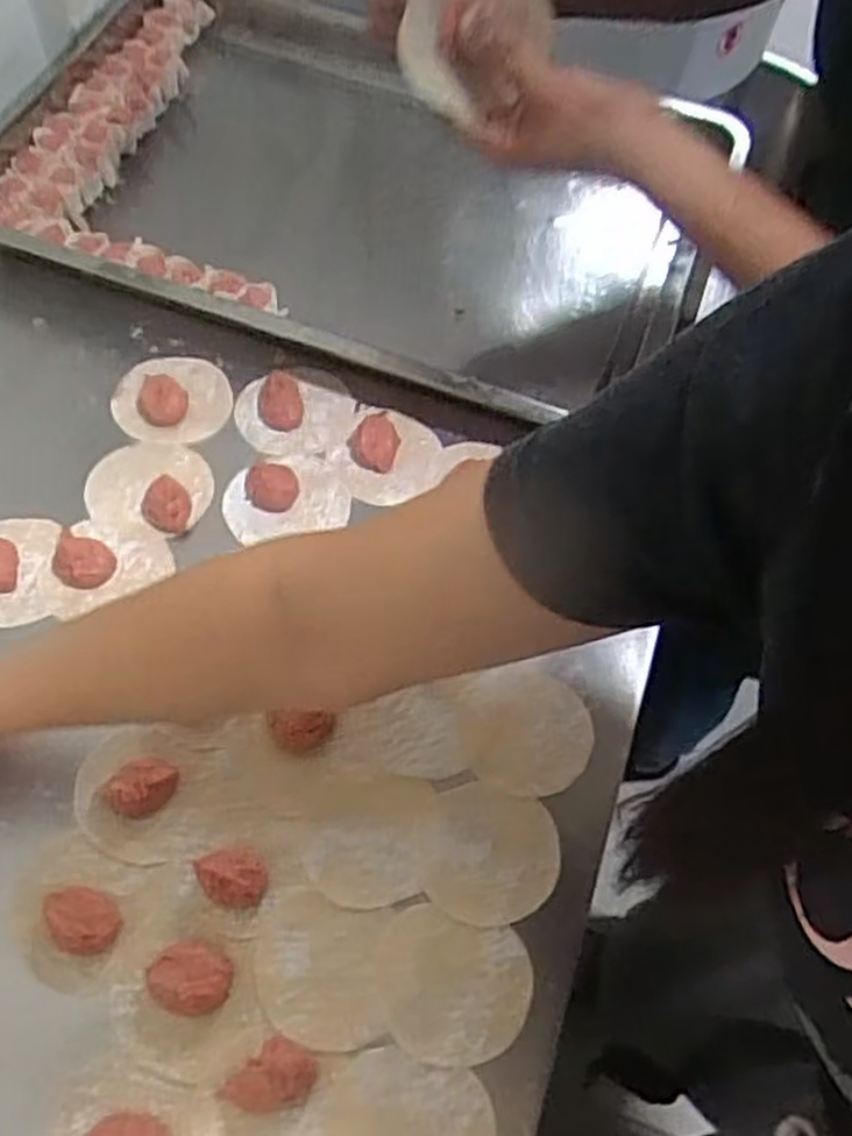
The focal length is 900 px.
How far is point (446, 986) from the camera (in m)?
0.486
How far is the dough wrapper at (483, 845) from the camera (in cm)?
52.5
